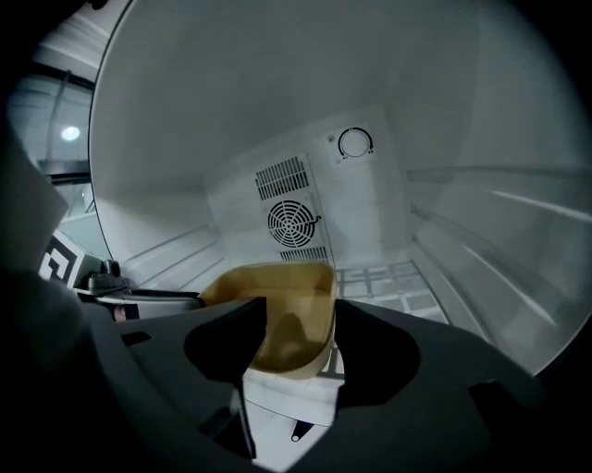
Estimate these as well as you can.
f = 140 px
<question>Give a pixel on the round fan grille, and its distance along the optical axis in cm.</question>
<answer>(293, 224), 21.7 cm</answer>
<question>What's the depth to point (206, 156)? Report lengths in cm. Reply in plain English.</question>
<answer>17.6 cm or so.</answer>
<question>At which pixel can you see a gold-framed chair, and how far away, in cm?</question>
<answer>I don't see the gold-framed chair anywhere in the frame.</answer>
